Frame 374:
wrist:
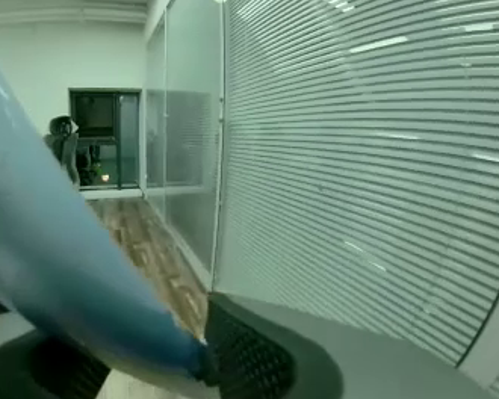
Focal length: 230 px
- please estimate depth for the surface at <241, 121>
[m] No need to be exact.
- 1.1 m
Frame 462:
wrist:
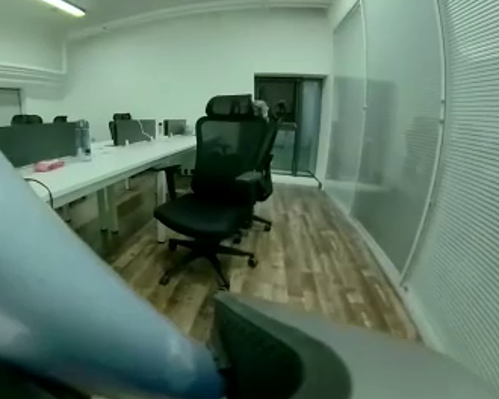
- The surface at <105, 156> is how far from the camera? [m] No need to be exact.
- 1.3 m
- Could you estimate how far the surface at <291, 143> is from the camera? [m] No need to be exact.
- 4.3 m
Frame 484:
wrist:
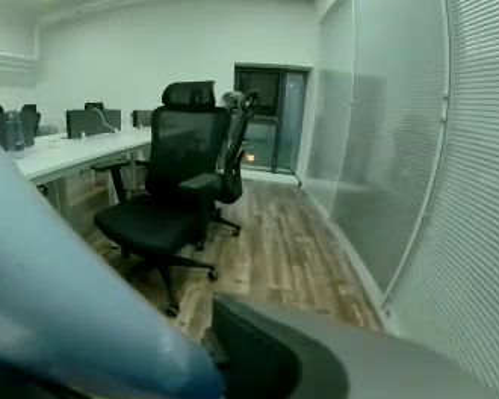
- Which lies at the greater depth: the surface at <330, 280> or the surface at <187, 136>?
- the surface at <330, 280>
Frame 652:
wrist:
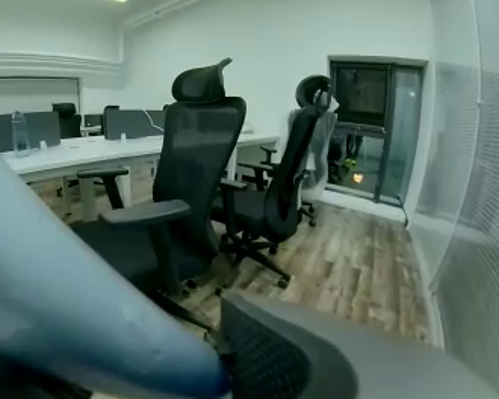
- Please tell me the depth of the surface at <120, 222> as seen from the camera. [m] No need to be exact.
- 0.5 m
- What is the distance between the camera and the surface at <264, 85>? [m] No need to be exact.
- 3.1 m
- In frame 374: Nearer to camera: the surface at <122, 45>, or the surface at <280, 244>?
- the surface at <280, 244>
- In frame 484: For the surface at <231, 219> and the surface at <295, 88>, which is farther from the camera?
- the surface at <295, 88>
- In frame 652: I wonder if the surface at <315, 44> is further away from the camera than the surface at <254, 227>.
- yes
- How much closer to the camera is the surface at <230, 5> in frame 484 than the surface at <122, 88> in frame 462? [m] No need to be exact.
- 0.6 m
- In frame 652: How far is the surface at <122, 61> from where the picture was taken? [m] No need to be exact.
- 3.7 m
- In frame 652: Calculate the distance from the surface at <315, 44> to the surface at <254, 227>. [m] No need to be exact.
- 2.7 m
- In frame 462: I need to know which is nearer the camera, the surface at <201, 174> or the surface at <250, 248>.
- the surface at <201, 174>
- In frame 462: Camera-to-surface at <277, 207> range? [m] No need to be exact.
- 3.0 m
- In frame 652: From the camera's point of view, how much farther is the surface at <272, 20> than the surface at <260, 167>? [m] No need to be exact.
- 0.9 m
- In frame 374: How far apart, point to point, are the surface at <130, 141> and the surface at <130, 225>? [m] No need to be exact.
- 2.0 m
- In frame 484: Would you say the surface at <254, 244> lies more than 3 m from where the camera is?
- no
